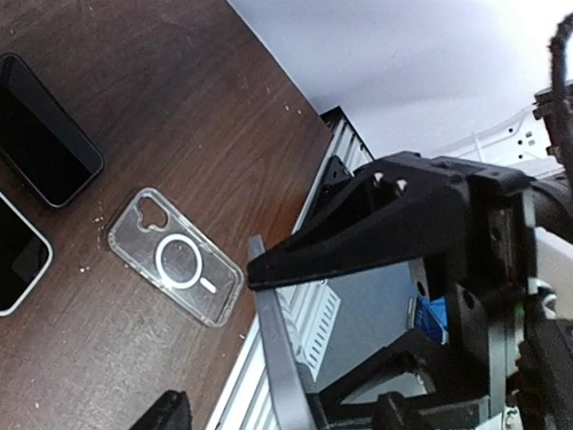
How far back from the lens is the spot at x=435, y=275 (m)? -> 0.166m
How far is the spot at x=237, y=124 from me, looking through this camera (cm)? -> 49.8cm
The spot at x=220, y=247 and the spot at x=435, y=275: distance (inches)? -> 11.5in
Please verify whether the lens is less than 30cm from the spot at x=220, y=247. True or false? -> false
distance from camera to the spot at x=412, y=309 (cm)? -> 71.6cm
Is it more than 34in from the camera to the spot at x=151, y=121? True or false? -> false
